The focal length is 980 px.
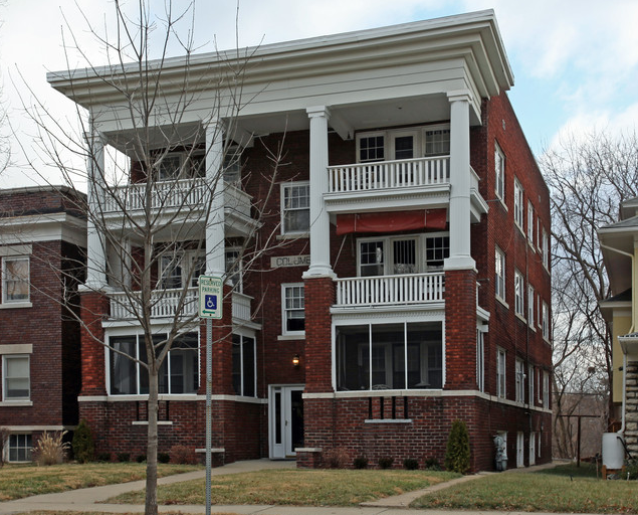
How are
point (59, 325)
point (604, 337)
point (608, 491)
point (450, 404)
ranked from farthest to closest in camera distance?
point (604, 337), point (59, 325), point (450, 404), point (608, 491)

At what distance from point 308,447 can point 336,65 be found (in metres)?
10.1

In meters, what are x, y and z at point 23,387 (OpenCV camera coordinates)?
(-9.18, 4.04, 30.54)

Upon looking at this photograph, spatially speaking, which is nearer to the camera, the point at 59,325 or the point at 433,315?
the point at 433,315

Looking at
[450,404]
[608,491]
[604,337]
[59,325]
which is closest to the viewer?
[608,491]

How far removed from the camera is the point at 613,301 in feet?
92.0

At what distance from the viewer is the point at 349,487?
1671 cm

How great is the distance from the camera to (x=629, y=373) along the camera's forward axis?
2406 cm

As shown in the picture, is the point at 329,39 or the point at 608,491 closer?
the point at 608,491

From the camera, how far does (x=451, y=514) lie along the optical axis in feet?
45.7

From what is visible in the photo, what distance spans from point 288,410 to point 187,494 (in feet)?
42.4

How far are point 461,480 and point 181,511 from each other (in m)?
8.24

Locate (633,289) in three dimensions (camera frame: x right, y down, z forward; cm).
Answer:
(781, 79, 2433)

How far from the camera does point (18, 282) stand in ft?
101

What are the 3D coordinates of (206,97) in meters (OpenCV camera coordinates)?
(-3.04, -4.34, 26.55)

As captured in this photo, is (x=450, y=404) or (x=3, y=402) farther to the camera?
(x=3, y=402)

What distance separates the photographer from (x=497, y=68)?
27.5m

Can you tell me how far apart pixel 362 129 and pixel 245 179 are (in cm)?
389

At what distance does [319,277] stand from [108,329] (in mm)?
6709

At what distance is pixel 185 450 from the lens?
26.0 metres

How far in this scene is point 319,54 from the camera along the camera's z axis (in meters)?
25.9

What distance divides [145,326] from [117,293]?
1635 centimetres

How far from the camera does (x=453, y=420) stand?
80.5 feet
